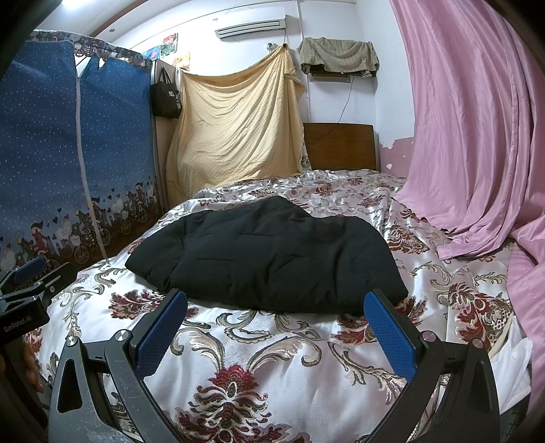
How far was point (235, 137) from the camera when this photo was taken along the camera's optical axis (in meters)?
1.60

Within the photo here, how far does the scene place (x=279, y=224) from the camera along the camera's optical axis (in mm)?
401

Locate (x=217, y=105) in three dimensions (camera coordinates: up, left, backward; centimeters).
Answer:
(116.9, 52.7, -165.8)

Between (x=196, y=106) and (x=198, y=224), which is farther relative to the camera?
(x=196, y=106)

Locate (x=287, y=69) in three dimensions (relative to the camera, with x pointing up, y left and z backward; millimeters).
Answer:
(1569, -140, -1594)

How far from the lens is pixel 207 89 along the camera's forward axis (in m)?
1.64

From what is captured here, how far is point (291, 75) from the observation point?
1623 millimetres

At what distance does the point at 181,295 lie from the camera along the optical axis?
0.10 meters

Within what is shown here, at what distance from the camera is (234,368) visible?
15.9 centimetres

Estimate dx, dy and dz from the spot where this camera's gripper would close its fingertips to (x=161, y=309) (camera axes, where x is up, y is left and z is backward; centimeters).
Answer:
(-0.1, 5.4, 4.6)

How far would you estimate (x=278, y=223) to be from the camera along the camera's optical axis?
0.40 meters

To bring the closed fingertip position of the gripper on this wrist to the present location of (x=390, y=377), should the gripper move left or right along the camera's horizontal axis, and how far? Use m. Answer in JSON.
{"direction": "right", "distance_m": 0.109}

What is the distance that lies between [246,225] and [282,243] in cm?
8.9

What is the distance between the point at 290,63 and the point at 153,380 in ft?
7.64

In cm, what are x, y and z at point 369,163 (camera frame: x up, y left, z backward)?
(66.7, -95.0, -186.3)

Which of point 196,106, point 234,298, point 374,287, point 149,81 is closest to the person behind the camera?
point 374,287

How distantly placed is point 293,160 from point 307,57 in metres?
1.10

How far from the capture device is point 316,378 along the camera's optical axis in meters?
0.15

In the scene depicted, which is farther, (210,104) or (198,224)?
(210,104)

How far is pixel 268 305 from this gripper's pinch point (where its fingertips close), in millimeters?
203

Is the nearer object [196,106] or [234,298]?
[234,298]

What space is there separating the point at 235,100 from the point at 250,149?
1.984ft

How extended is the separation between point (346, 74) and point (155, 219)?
2.22 meters

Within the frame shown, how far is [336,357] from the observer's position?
0.557 feet

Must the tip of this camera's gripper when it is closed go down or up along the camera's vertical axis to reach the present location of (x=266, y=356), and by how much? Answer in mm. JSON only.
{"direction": "down", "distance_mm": 83}

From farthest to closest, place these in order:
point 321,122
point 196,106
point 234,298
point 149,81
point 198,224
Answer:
point 321,122
point 196,106
point 149,81
point 198,224
point 234,298

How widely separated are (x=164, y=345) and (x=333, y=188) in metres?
1.20
